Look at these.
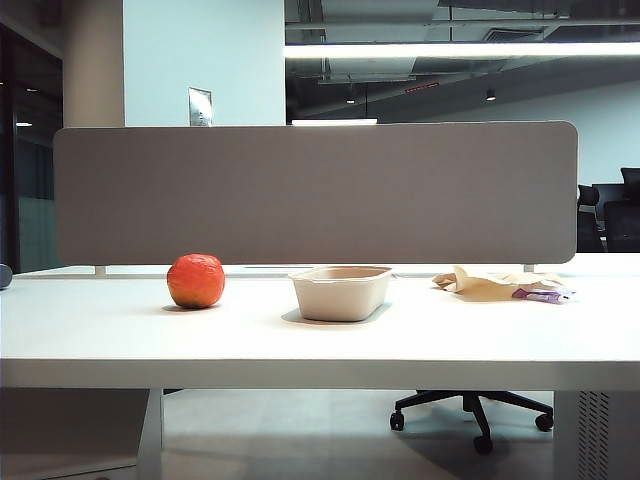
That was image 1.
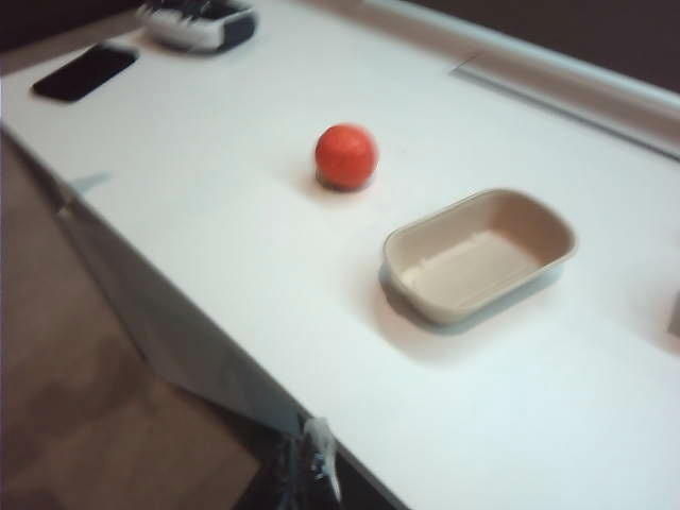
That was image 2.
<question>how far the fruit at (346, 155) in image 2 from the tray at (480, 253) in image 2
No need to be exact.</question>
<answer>7 inches</answer>
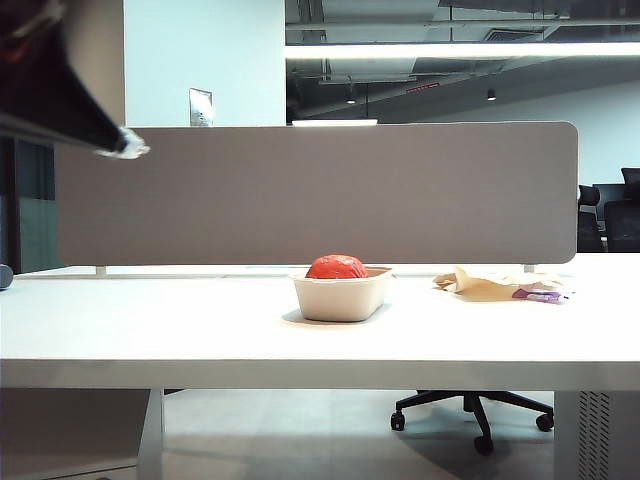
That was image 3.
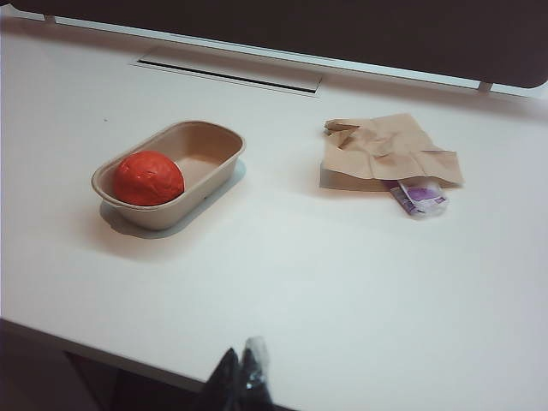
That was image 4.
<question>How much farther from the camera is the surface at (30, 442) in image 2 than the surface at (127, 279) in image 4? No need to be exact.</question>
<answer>29 inches</answer>
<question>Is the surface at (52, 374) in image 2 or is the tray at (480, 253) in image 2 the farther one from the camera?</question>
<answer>the surface at (52, 374) in image 2</answer>
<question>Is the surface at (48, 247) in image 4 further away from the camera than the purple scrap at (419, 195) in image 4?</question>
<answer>no</answer>
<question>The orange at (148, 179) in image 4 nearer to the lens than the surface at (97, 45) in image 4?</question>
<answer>yes</answer>
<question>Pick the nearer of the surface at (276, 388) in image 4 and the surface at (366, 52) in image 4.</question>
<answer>the surface at (276, 388) in image 4</answer>
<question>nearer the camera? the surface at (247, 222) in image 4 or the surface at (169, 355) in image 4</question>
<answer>the surface at (169, 355) in image 4</answer>
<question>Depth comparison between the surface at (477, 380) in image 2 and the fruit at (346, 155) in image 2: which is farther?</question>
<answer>the fruit at (346, 155) in image 2</answer>
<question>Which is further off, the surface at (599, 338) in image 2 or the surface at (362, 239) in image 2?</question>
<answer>the surface at (362, 239) in image 2</answer>
